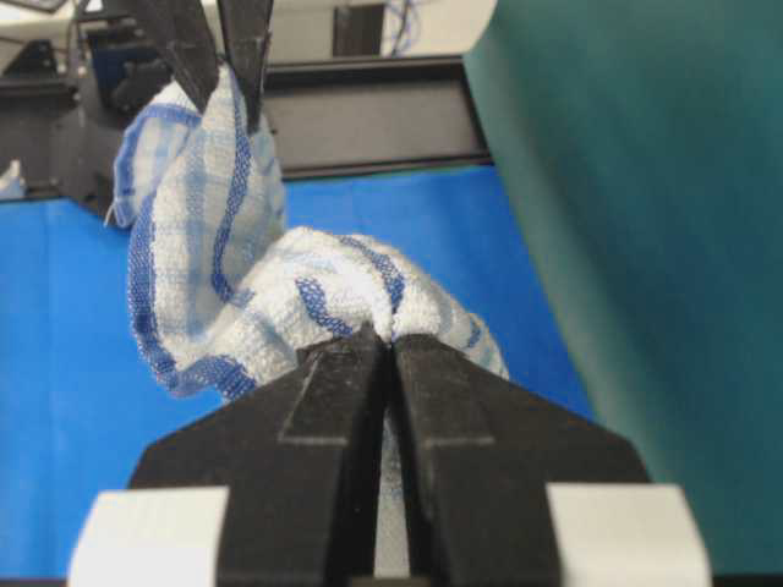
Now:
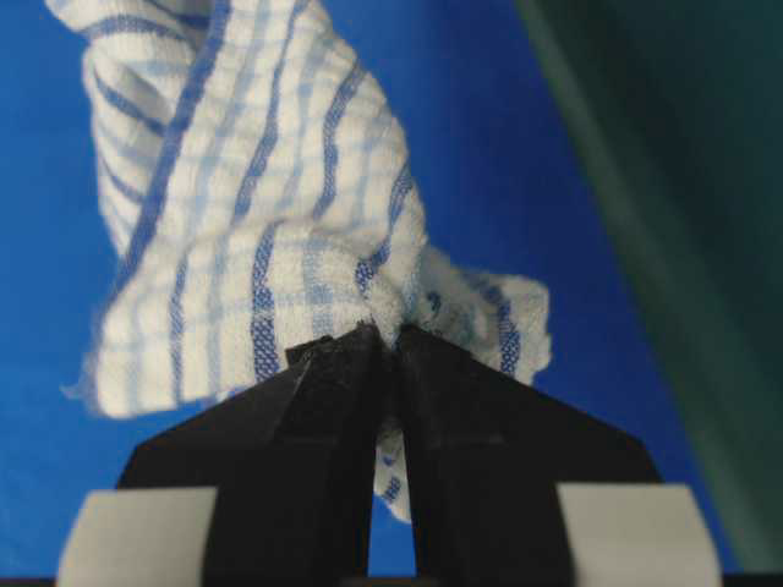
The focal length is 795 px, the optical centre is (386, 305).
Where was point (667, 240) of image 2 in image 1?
[658, 467]
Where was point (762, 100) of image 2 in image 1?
[725, 359]
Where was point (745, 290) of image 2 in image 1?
[723, 514]
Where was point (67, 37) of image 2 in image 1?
hidden
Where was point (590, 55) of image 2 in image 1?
[592, 310]
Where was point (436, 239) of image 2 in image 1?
hidden
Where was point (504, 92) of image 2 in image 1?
[522, 335]
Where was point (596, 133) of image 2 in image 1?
[598, 373]
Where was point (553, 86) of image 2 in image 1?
[563, 332]
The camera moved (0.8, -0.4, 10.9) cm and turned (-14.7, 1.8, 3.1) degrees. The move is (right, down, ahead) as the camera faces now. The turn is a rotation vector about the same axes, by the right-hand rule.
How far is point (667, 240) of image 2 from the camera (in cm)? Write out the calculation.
In image 1: (658, 467)
Lens distortion: small
With the camera's turn undone = (658, 467) rotated by (14.7, -1.8, -3.1) degrees = (629, 246)
Disparity in x = 629 - 667 = -38 px
Pixels from centre = 629 - 386 = 243 px
Depth = (focal length · move right - pixels from centre · move ahead) / disparity = (795 · 0.8 - 243 · 10.9) / (-38) = (636 - 2648.7) / (-38) = -2012.7 / (-38) = 53.0 cm
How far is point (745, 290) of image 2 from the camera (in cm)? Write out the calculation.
In image 1: (723, 514)
Lens distortion: small
With the camera's turn undone = (723, 514) rotated by (14.7, -1.8, -3.1) degrees = (689, 287)
Disparity in x = 689 - 745 = -56 px
Pixels from centre = 689 - 386 = 303 px
Depth = (focal length · move right - pixels from centre · move ahead) / disparity = (795 · 0.8 - 303 · 10.9) / (-56) = (636 - 3302.7) / (-56) = -2666.7 / (-56) = 47.6 cm
